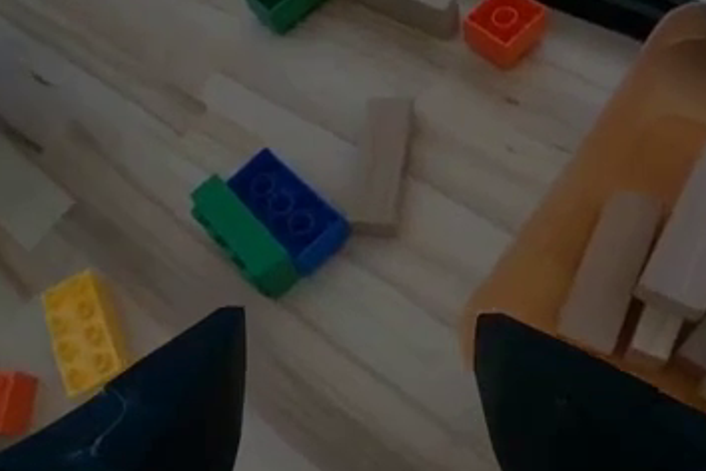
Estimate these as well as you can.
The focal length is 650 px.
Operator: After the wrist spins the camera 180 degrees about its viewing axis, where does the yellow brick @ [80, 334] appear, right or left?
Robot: right
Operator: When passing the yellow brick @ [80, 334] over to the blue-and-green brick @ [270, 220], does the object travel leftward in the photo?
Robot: no
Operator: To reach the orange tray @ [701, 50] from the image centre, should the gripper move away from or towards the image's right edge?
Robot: towards
